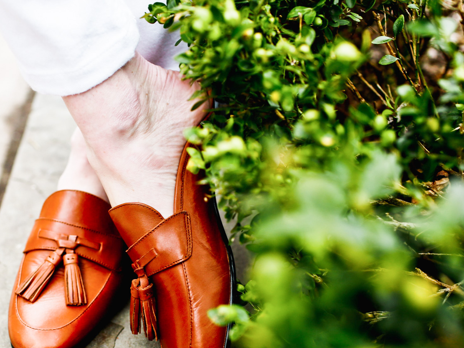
[request] Does a 5 centimeters opening suffice to grasp the loafer tassel at (143, 306) across its width?
[reply] Yes.
[request] Could you tell me how long the loafer tassel at (143, 306) is in the real world, in centimetres? Roughly is fine. Digits only.
[reply] 7
